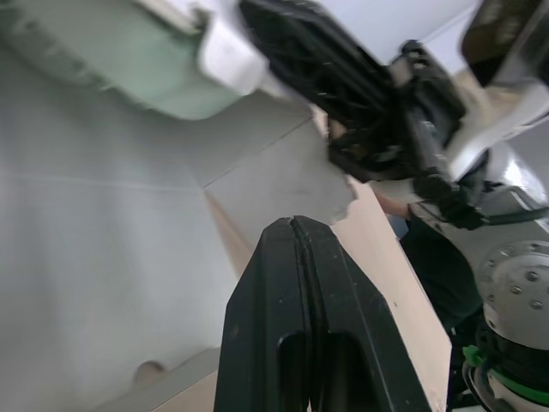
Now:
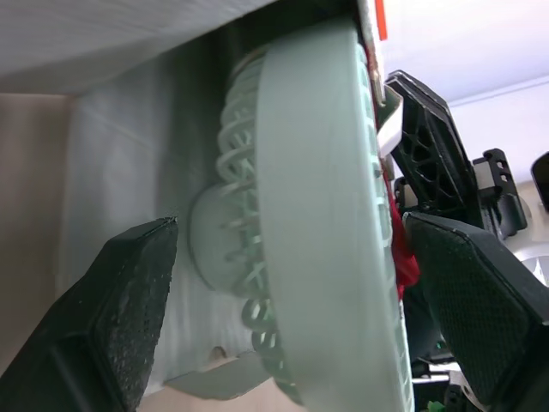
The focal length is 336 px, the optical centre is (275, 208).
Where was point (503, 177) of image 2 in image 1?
[418, 65]
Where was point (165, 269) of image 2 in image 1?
on the gripper
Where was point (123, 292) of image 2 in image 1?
on the gripper
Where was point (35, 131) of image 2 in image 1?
out of view
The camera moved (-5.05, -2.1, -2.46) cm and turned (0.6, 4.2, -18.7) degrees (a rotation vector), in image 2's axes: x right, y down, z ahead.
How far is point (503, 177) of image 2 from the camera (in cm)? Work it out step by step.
Same point in image 1: (418, 65)
Lens distortion: small
Without the rotation = (418, 65) rotated by (-0.6, -4.2, 18.7) degrees = (426, 121)
Shift in x = 426 - 503 = -77 px
Pixels from centre = 426 - 275 = 151 px
Depth = (focal length * move right - pixels from centre * move ahead) / shift = (336 * (-5.05) - 151 * (-2.46)) / (-77) = (-1696.8 - (-371.46)) / (-77) = -1325.34 / (-77) = 17.2 cm
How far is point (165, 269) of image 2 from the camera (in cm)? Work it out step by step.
Same point in image 1: it moves with the camera, so can't triangulate
Depth ~ 8.9 cm
